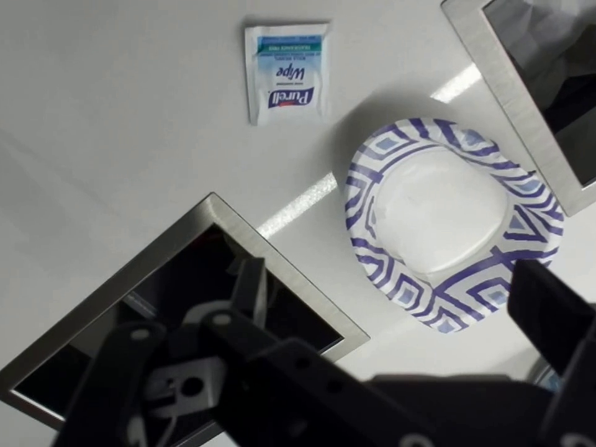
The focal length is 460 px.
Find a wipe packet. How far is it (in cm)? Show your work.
Location: (290, 71)
Edge pixels: (245, 76), (327, 70)
Apparent span = sqrt((327 - 245)^2 + (76 - 70)^2) = 82 px
Actual span: about 5.0 cm
Depth = focal length * actual span / apparent span = 460 * 5.0 / 82 = 28.0 cm
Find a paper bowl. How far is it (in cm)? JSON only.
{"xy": [440, 212], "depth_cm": 33.2}
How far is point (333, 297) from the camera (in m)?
0.37
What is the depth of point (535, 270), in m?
0.14
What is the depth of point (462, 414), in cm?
8.6
